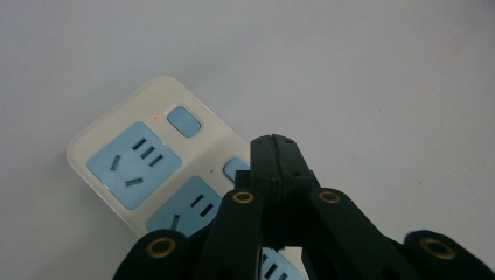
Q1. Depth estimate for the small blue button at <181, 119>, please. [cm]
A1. Approximately 13.8 centimetres

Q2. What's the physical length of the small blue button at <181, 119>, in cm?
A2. Approximately 1.7 centimetres

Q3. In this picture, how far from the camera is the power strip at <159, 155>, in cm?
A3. Approximately 12.9 centimetres

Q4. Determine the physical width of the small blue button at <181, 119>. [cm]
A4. Approximately 1.1 centimetres

